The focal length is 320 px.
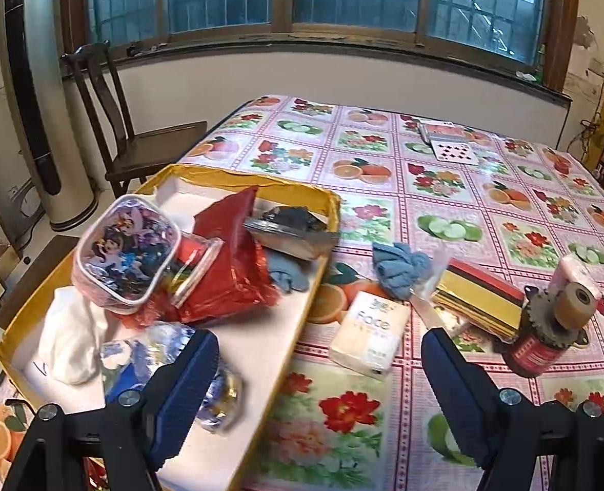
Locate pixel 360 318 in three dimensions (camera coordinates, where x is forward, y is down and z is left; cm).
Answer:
(24.3, 5.8, -4.6)

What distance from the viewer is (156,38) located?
1285 mm

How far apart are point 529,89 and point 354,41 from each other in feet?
2.729

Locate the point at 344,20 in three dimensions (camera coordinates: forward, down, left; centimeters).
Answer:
(123.1, -108.3, -18.8)

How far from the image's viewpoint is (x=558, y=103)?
1008 mm

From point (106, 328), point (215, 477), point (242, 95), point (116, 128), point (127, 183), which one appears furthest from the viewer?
point (242, 95)

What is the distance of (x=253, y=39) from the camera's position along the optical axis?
1193 millimetres

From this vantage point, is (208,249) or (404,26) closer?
(208,249)

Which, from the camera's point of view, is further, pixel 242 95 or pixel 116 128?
pixel 242 95

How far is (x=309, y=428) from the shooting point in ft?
0.635

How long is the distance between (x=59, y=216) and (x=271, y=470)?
6.690 ft

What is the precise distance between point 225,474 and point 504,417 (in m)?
0.180

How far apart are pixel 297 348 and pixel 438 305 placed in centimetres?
12.2

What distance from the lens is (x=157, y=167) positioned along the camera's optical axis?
107.8 cm

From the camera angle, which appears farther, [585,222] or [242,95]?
[242,95]

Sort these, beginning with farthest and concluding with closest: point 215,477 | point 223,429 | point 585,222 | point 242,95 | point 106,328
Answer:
point 242,95, point 585,222, point 106,328, point 223,429, point 215,477

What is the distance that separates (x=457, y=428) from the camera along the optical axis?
0.074 m

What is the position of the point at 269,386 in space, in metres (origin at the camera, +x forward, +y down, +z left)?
(0.215, 0.103, 0.025)

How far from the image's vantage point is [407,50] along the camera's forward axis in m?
1.088

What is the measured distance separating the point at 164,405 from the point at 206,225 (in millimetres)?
249

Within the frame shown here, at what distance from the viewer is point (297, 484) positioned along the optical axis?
16.2 centimetres

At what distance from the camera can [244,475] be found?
165mm

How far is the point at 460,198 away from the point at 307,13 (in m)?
1.350
